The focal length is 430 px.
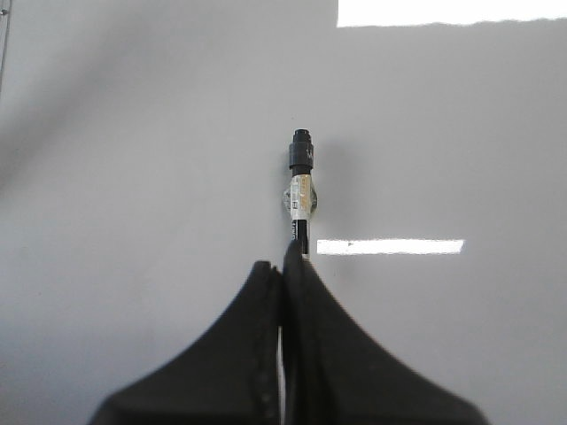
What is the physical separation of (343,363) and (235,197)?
324 mm

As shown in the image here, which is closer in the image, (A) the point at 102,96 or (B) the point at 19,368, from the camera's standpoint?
(B) the point at 19,368

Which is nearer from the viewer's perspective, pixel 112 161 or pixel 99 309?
pixel 99 309

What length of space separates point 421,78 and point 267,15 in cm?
16.0

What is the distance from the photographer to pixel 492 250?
0.38 metres

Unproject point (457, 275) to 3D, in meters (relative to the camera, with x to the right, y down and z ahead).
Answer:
(0.147, 0.071, 0.371)

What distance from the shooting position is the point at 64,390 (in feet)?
1.16

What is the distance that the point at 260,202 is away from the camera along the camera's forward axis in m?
0.39

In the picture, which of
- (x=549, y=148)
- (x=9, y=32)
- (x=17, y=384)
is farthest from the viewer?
(x=9, y=32)

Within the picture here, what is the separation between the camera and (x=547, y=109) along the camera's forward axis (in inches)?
15.80

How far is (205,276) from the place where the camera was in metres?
0.37

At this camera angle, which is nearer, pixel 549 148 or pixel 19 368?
pixel 19 368

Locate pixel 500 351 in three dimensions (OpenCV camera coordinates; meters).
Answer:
(0.177, 0.130, 0.359)

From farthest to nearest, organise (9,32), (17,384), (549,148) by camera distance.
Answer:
(9,32), (549,148), (17,384)

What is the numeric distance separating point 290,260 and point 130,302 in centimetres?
29.5

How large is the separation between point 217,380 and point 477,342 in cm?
35.7

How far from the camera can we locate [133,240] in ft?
1.24

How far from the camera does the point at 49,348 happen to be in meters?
0.36

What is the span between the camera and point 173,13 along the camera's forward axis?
428mm

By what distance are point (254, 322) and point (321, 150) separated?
0.32m

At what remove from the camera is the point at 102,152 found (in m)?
0.40

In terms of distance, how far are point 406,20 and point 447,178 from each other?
160 mm

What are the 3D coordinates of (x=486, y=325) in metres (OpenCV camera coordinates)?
(0.168, 0.110, 0.363)
